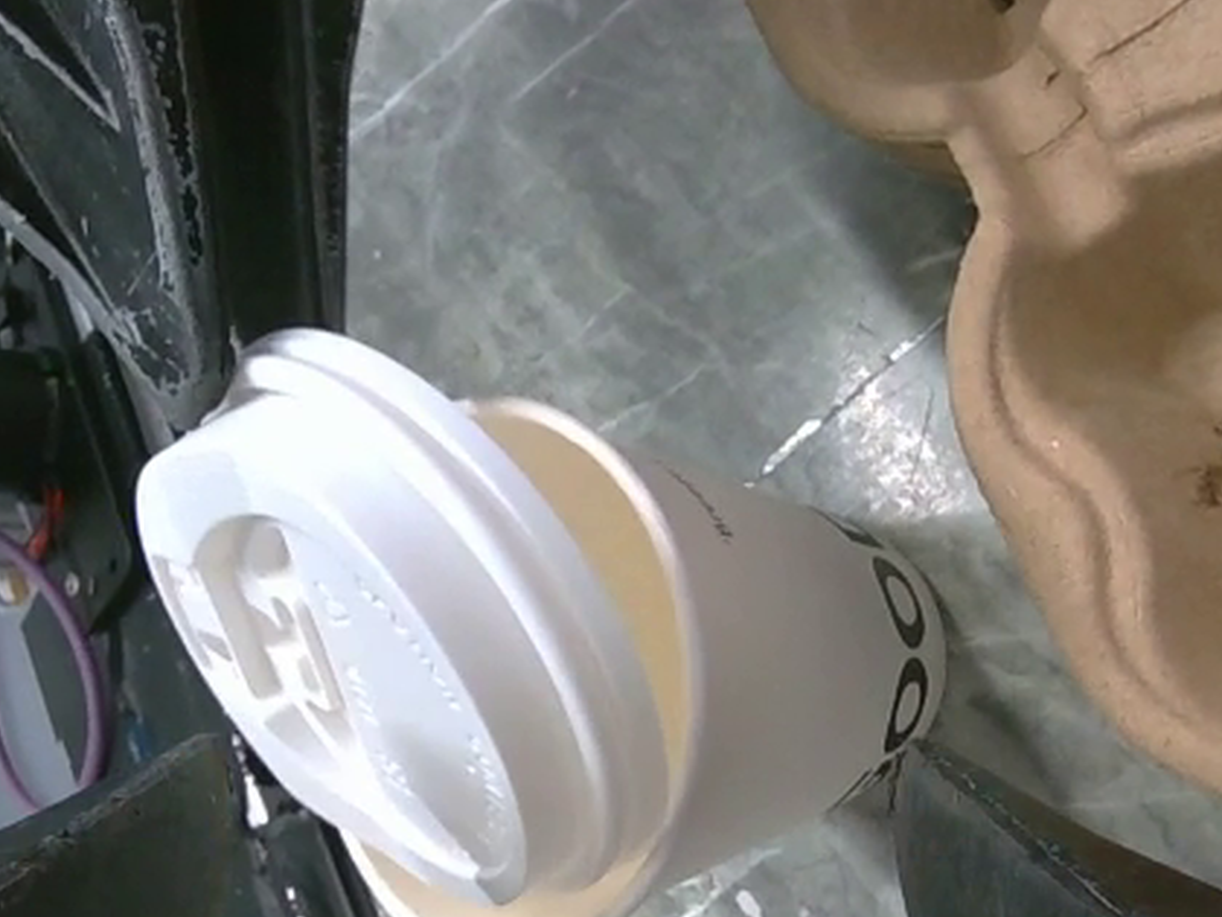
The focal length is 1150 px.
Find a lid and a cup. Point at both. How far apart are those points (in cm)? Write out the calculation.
Lid: at (379, 592), depth ≈ 13.0 cm
Cup: at (560, 665), depth ≈ 13.0 cm
Difference in the image plane ≈ 2.2 cm
Depth difference = 13.0 - 13.0 = 0.0 cm
Total distance = sqrt(difference in the image plane^2 + depth difference^2) = sqrt(2.2^2 + 0.0^2) = 2.2 cm
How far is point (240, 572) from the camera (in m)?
0.154
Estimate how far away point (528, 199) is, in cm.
32.4
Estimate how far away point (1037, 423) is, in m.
0.163
